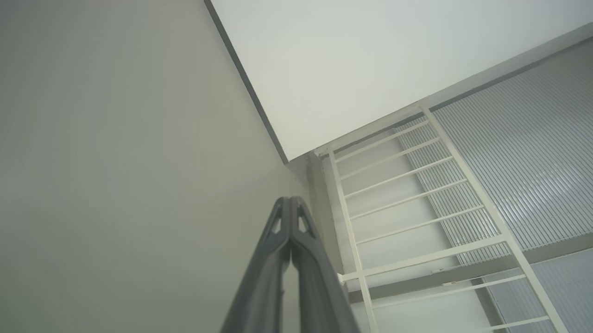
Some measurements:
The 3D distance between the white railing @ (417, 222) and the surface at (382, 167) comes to 38.9 cm.
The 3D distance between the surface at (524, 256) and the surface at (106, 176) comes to 149.2 cm.
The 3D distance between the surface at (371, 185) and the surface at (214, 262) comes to 104.1 cm.
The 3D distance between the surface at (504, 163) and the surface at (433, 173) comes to 32.3 cm.
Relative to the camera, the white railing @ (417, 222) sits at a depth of 122.9 cm.
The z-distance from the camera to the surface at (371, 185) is 144.8 cm.
